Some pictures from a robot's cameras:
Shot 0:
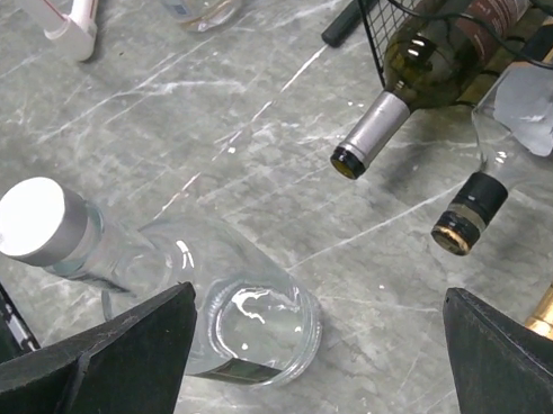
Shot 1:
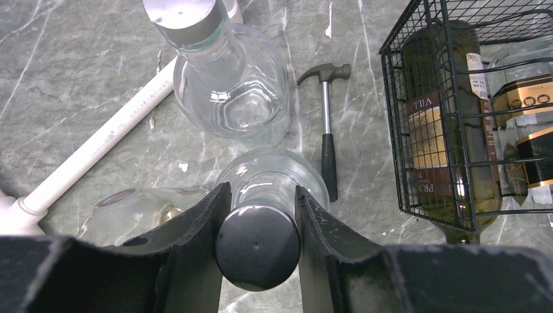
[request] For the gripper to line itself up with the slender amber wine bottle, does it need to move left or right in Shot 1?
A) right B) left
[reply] A
